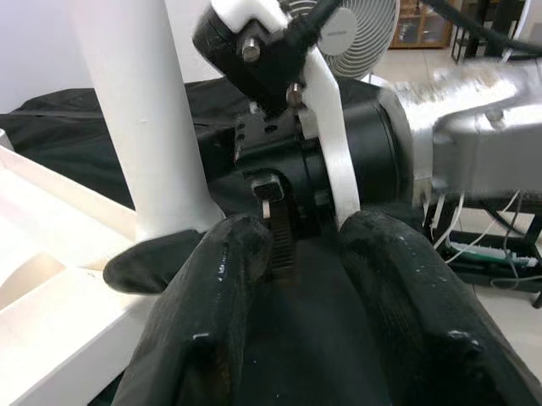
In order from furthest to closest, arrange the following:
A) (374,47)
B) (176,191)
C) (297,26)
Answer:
(374,47)
(176,191)
(297,26)

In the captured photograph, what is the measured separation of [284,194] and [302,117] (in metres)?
0.031

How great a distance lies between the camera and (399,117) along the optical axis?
0.448 feet

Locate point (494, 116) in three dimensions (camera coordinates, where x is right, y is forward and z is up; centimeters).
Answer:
(8.1, 12.7, 3.3)

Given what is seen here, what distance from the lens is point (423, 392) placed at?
61 millimetres

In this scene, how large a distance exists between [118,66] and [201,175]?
6.0 centimetres

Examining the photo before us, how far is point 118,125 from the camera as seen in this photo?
0.494 ft

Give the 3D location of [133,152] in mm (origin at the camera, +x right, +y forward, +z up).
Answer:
(-64, 154, 24)

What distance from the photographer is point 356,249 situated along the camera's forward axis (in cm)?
8.3

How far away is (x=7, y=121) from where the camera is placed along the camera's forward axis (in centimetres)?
51.4

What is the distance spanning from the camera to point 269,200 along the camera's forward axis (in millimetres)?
140

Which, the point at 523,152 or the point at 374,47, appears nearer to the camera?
the point at 523,152

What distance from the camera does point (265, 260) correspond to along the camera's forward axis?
0.098 metres

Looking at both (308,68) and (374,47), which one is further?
(374,47)

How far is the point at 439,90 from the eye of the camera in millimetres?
136

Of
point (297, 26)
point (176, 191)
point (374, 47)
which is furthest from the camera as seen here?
point (374, 47)

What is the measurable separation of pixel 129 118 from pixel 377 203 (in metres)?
0.113

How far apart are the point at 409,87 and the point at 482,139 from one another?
1.35 inches

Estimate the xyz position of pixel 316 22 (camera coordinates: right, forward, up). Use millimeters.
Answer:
(13, 110, 59)

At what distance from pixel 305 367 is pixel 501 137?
0.506 feet

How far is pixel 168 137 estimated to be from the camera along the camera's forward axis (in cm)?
15.4
